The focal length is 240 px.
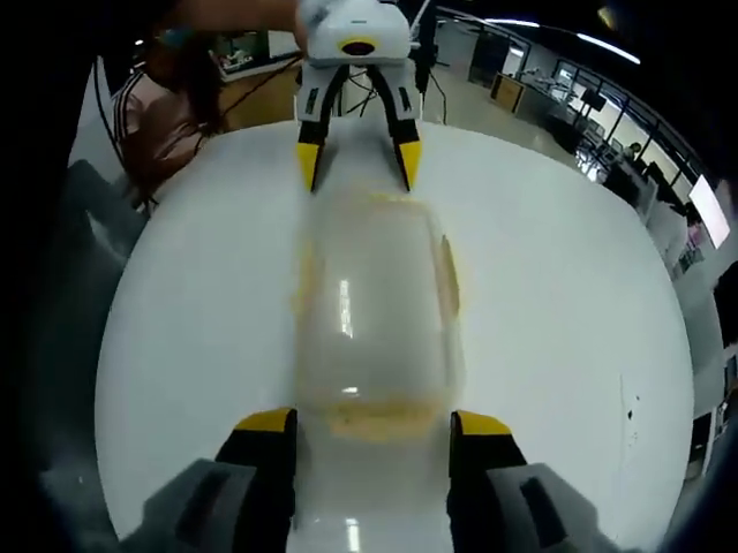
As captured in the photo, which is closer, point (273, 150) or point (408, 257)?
point (408, 257)

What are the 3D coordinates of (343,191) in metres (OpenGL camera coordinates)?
(-0.028, 0.106, -0.231)

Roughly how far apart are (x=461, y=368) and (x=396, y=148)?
7.75 inches

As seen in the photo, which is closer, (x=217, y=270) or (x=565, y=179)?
(x=217, y=270)

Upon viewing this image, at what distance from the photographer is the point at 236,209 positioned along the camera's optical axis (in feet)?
0.703

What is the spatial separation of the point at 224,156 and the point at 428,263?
1.090ft

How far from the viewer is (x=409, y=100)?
0.529 feet

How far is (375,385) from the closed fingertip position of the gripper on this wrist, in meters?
0.020

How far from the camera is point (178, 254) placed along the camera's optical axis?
0.185 metres

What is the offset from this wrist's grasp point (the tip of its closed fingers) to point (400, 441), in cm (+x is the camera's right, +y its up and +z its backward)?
(0.7, -3.6, -0.4)

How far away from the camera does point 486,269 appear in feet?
0.650

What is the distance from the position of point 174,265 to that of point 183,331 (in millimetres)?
76

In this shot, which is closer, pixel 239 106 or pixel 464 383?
pixel 464 383

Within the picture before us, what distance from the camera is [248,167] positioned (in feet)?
0.828

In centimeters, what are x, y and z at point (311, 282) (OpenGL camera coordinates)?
(-4.4, 0.9, -17.8)

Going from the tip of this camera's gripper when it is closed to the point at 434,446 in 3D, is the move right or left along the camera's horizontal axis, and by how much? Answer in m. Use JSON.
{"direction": "right", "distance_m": 0.029}

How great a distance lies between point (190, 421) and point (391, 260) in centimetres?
20.0

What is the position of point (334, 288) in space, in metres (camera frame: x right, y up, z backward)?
(-0.026, 0.005, -0.176)

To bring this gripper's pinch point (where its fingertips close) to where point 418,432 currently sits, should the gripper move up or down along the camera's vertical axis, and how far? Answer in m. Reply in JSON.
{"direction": "down", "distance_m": 0.031}

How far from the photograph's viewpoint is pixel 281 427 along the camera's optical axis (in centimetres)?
8.3

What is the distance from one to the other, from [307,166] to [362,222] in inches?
3.00

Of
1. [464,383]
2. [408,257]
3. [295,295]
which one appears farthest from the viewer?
[408,257]

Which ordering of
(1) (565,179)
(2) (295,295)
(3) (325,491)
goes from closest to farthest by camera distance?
(3) (325,491) < (2) (295,295) < (1) (565,179)

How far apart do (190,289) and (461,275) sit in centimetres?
23.3

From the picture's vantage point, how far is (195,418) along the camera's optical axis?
123 mm

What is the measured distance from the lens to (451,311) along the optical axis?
0.175 metres

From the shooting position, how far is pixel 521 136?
2.119m
